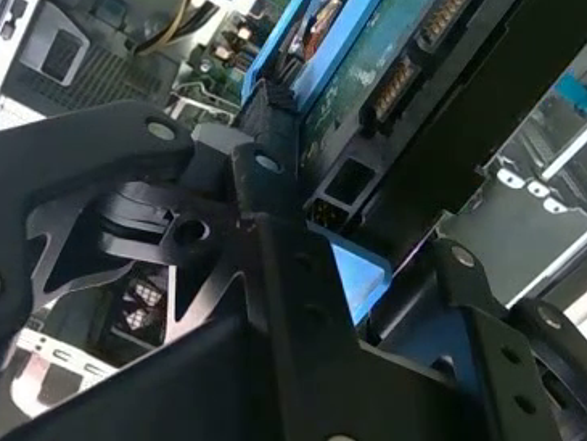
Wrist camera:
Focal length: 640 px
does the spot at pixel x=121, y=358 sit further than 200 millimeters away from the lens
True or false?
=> true
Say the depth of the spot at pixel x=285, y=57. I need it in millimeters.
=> 183 millimeters
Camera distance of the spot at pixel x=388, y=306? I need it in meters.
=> 0.128 meters
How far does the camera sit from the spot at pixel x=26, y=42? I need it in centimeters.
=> 31.0 centimeters
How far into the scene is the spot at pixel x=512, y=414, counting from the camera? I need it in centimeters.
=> 8.3 centimeters
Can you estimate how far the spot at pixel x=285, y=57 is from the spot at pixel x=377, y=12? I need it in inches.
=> 2.0 inches
